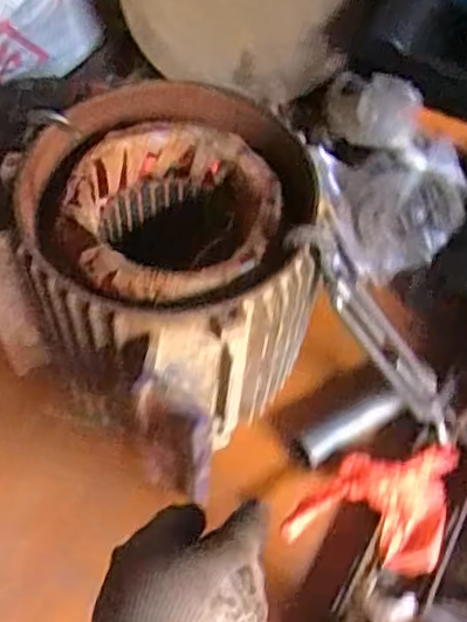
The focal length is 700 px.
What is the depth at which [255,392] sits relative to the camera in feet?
1.986

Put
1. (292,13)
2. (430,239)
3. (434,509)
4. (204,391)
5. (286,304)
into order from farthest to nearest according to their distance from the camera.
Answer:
(292,13), (430,239), (434,509), (204,391), (286,304)

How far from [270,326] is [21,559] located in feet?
1.019

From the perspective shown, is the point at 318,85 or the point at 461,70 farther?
the point at 318,85

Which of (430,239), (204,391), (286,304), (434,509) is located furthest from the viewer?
(430,239)

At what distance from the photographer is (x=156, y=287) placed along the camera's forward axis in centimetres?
48.8

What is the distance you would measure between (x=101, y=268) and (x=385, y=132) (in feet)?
1.272

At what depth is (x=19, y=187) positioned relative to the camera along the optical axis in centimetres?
52.2

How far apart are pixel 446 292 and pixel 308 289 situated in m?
0.247

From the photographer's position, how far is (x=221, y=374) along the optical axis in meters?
0.545

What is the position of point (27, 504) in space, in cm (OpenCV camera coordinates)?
(-18.4, 17.2, 63.7)

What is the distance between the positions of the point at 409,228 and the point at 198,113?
26.9cm

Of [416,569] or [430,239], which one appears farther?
[430,239]

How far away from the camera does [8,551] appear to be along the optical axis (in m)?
0.616

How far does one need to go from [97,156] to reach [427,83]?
40.3 cm

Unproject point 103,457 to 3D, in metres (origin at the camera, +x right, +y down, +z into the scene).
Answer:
(-0.120, 0.135, 0.654)

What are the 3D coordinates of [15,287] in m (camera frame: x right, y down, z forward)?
(-0.175, -0.020, 0.561)

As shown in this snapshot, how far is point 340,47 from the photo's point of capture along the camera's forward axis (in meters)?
0.804

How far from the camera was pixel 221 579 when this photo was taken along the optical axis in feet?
1.123

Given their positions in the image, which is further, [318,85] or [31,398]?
[318,85]

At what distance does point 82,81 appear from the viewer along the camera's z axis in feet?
2.584

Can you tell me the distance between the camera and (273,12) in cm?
80.2
